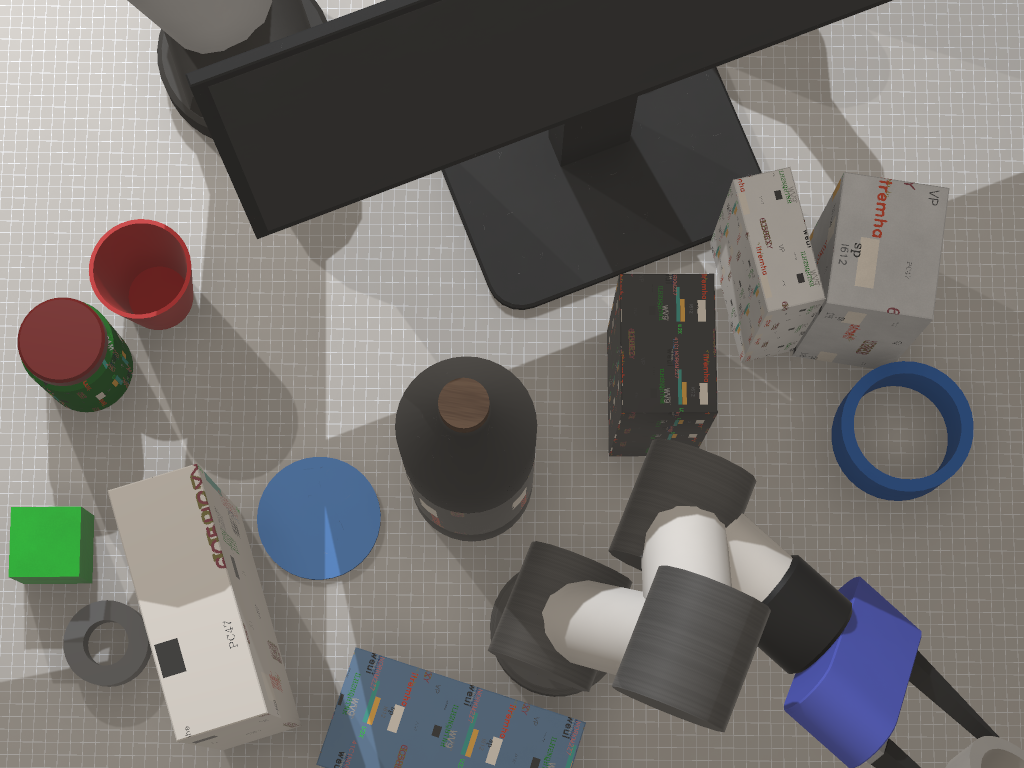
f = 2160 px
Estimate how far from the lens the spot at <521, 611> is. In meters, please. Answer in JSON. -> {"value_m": 1.40}
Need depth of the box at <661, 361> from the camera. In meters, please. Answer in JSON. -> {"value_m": 1.40}
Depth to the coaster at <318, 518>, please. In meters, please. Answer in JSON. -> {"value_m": 1.55}
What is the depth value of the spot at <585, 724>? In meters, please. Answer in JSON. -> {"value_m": 1.49}
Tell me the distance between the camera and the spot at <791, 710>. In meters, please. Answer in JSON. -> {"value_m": 1.34}
